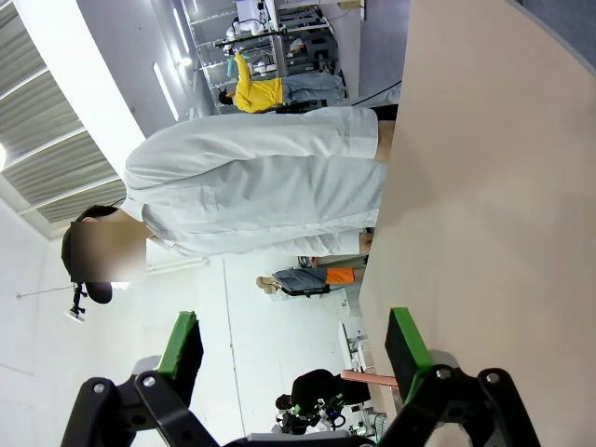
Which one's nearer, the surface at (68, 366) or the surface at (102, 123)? the surface at (102, 123)
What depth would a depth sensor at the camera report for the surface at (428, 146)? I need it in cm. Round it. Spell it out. forty-two centimetres
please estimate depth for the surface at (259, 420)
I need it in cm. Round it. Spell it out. four hundred fifty-four centimetres
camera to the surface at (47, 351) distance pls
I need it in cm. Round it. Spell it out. three hundred ninety-five centimetres
